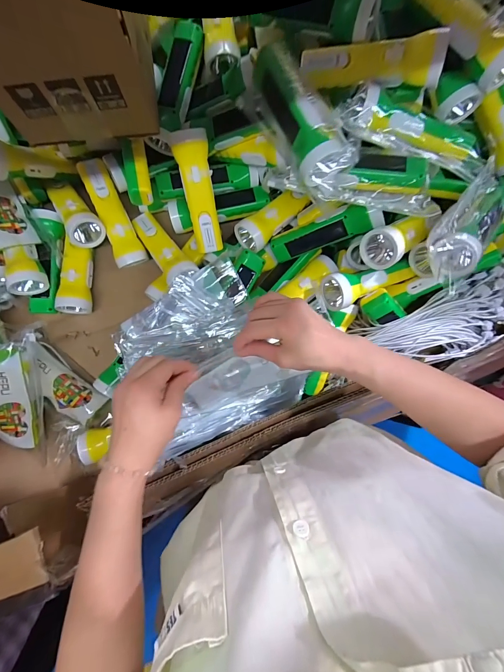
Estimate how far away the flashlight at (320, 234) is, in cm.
46.2
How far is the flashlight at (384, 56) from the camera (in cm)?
36.9
